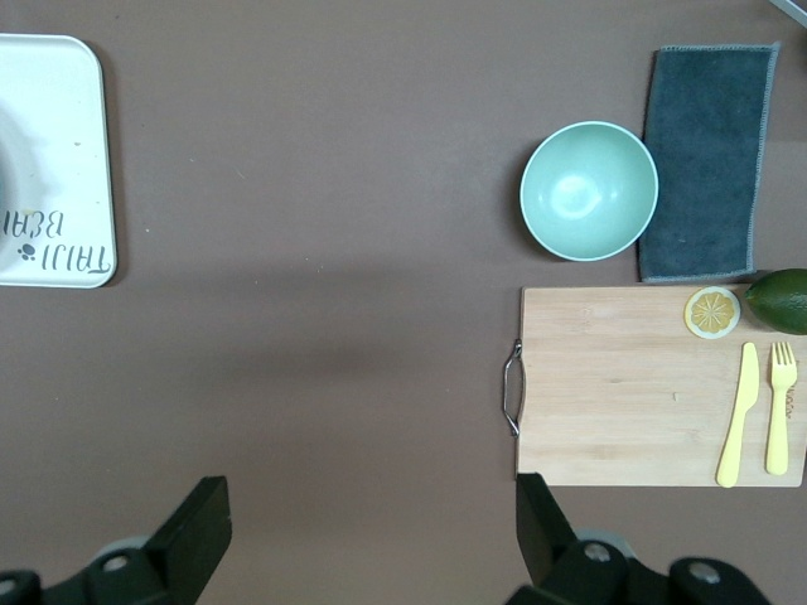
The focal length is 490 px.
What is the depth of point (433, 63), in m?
0.503
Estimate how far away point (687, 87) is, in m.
0.495
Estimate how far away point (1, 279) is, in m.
0.556
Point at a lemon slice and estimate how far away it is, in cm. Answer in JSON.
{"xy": [713, 308], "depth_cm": 52.6}
